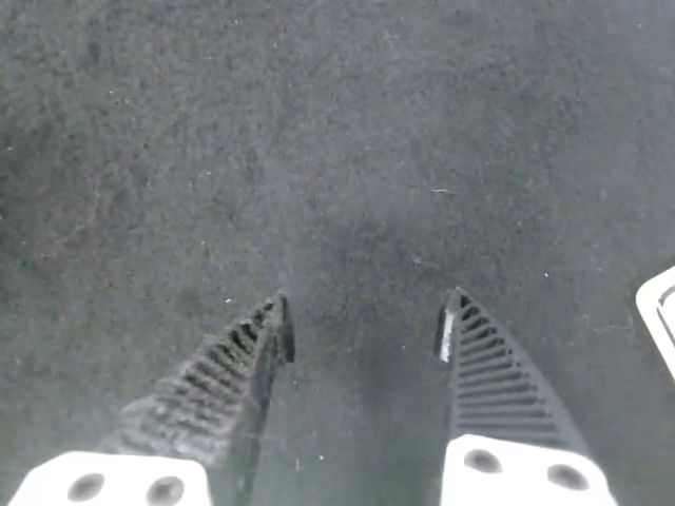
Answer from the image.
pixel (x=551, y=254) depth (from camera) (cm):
17.0
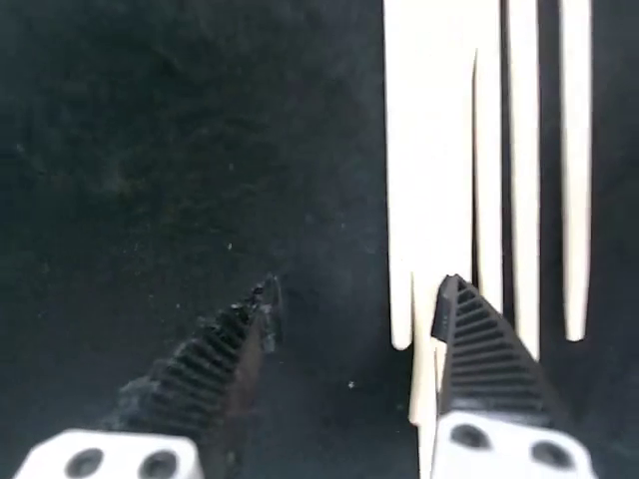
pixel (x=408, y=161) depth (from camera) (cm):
12.6
